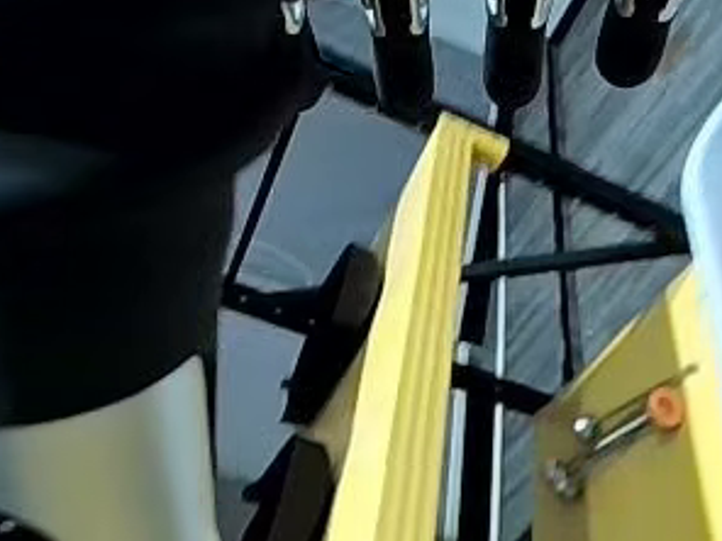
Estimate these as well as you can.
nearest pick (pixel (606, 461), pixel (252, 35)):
Pixel (252, 35).
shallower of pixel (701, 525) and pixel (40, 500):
Pixel (40, 500).
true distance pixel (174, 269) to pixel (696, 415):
75 cm.
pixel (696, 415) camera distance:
72 cm.
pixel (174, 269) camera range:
6 cm.
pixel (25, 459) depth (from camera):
7 cm.
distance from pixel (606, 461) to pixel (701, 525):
18 cm.
